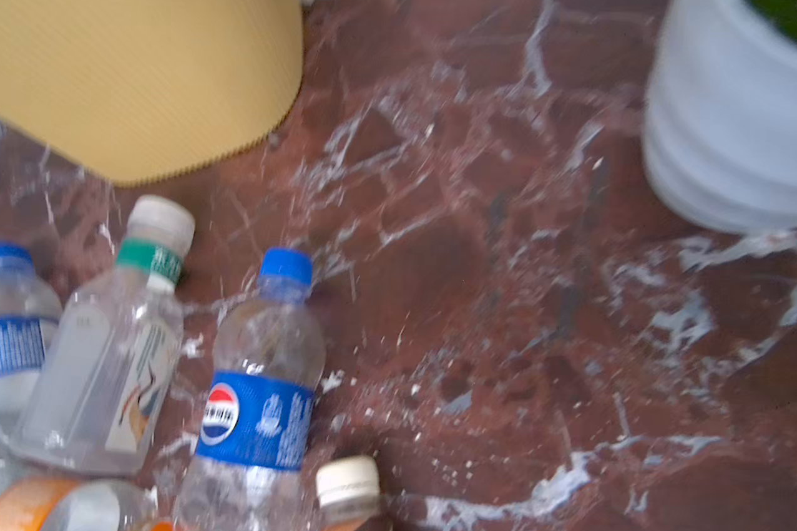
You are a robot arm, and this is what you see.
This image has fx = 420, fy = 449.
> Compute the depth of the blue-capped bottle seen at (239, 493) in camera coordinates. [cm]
About 21 cm
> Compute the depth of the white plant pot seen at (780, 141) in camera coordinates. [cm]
About 14 cm
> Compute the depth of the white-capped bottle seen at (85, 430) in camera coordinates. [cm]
About 23 cm
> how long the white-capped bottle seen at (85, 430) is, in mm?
About 163 mm
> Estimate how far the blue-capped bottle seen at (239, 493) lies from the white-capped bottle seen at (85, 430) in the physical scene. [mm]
About 96 mm
